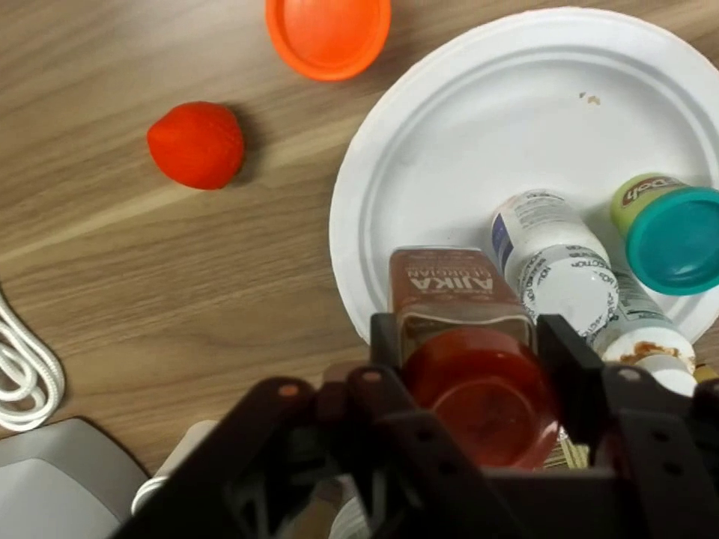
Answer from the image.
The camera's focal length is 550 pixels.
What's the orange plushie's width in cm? 4.4
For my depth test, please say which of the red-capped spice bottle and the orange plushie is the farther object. orange plushie
